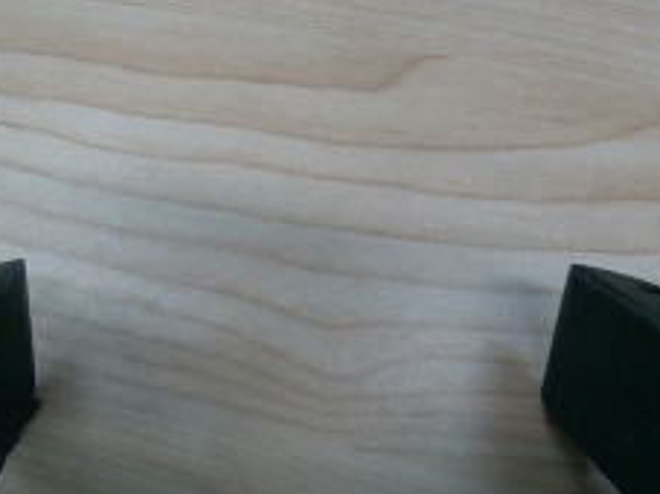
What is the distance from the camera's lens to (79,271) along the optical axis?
10.5cm

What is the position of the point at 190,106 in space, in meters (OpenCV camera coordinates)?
(-0.028, -0.029, 0.127)

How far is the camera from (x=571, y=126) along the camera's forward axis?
0.447ft

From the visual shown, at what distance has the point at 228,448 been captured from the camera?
9.4 centimetres

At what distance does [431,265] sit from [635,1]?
0.088 m

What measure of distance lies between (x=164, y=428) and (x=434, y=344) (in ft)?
0.152

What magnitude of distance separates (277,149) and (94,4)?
0.057m

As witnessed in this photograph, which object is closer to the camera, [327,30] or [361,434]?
[361,434]

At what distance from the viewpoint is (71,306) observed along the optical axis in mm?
102

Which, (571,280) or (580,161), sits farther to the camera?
(580,161)

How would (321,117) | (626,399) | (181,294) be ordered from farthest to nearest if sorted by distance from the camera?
(321,117), (181,294), (626,399)

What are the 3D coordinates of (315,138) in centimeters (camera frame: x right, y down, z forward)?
(-0.3, -2.1, 12.7)

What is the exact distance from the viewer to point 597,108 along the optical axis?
0.140 meters

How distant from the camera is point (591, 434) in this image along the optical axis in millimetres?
87

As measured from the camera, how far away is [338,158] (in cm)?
12.5

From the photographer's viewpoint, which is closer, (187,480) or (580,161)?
(187,480)

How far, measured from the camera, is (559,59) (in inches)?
5.73

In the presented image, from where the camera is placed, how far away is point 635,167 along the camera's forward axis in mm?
133

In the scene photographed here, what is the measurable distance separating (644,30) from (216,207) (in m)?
0.105

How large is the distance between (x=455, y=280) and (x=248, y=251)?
0.036 meters

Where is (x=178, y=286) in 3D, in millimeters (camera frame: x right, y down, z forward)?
(-26, 7, 107)

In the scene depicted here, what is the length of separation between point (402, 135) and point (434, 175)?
0.43 inches

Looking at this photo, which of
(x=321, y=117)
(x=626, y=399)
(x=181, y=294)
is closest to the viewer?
(x=626, y=399)
